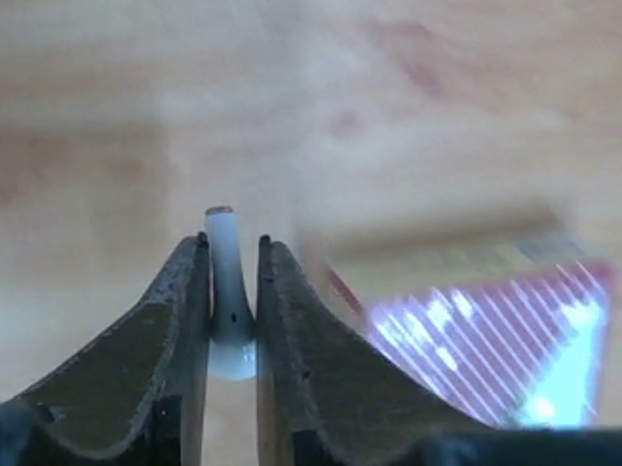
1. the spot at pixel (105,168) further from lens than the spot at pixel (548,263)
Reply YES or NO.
NO
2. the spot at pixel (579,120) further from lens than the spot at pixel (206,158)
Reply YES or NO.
YES
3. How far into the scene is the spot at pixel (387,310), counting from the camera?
about 18.2 centimeters
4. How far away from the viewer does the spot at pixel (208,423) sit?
about 20.3 centimeters
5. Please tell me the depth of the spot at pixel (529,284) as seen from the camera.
about 19.3 centimeters
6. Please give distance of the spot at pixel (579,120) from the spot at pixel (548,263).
about 3.6 centimeters
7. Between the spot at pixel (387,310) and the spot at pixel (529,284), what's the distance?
about 3.5 centimeters
